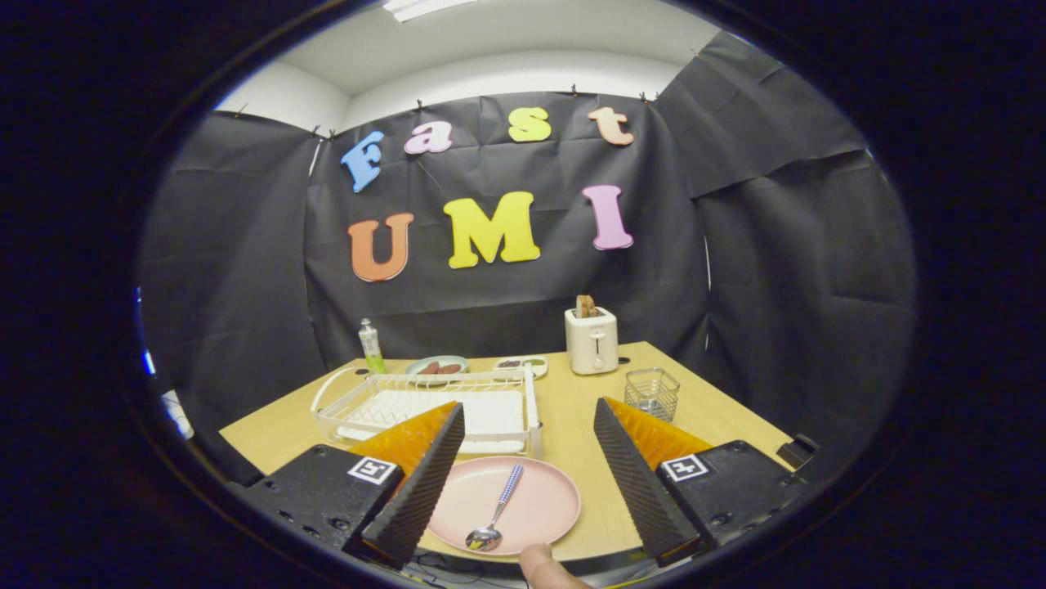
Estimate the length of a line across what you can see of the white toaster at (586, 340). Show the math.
Physical size ≈ 12.6 cm
Edges: (567, 342), (617, 338)
Apparent size = sqrt((617 - 567)^2 + (342 - 338)^2) = 50 px
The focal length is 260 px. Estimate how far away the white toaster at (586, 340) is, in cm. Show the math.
Distance = focal length * physical size / apparent size = 260 * 12.6 / 50 = 65.5 cm
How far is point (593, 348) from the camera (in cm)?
62.2
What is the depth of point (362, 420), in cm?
38.6
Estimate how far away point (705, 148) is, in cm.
68.9
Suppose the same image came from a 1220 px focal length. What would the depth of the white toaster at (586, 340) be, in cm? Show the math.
Distance = focal length * physical size / apparent size = 1220 * 12.6 / 50 = 307.4 cm
